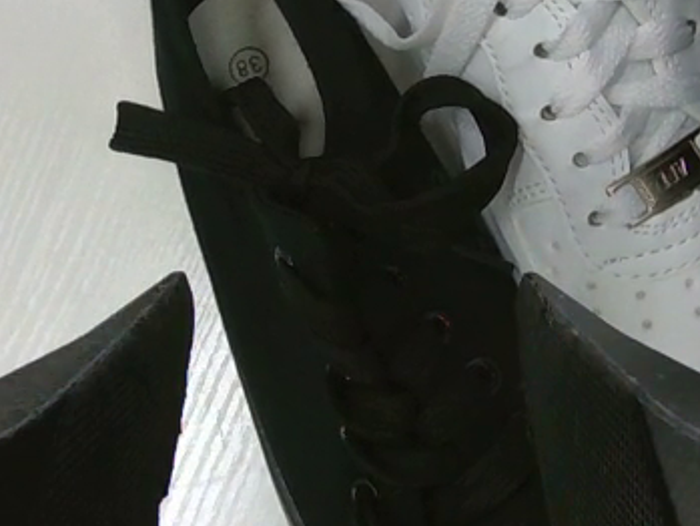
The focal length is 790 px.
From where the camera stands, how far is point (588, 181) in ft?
0.570

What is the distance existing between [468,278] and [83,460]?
12.8 centimetres

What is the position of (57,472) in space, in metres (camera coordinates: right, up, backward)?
(-0.031, -0.022, -0.086)

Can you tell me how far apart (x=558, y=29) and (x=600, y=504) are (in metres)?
0.102

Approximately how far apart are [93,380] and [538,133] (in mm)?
115

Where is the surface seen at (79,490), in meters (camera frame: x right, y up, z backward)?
(-0.031, -0.026, -0.093)

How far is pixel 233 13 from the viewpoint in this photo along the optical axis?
0.246 metres

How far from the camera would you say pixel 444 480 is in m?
0.194

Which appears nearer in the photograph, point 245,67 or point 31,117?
point 245,67

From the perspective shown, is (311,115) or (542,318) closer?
(542,318)

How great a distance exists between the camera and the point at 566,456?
4.54 inches

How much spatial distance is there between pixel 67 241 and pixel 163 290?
146 millimetres

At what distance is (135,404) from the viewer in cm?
11.3

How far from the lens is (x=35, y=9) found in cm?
27.8

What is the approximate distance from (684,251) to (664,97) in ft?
0.114

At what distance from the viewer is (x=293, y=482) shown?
0.214 m

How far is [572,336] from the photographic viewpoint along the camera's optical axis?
4.34 inches

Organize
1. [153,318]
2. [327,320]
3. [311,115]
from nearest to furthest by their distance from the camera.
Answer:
[153,318], [327,320], [311,115]

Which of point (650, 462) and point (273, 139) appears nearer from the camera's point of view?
point (650, 462)

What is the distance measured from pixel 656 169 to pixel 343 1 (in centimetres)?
9.5

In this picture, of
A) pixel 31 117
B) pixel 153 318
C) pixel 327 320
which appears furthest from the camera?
pixel 31 117

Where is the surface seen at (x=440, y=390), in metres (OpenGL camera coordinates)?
(0.022, -0.031, -0.194)

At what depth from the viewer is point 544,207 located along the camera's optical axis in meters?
0.182
